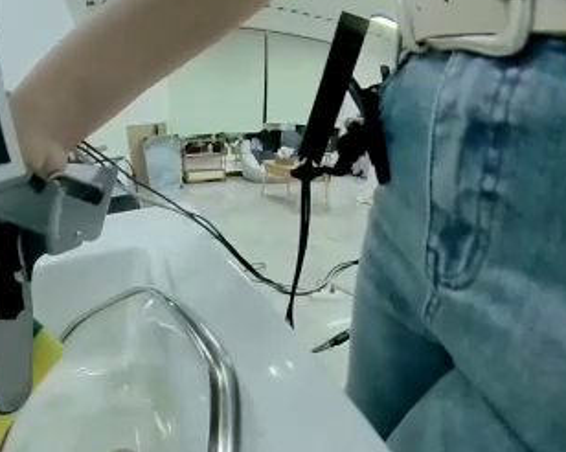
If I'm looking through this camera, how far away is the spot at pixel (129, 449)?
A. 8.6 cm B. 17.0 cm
B
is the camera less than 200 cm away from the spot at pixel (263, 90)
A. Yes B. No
B
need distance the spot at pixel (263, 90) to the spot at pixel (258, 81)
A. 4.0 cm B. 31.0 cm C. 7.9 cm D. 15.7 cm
D
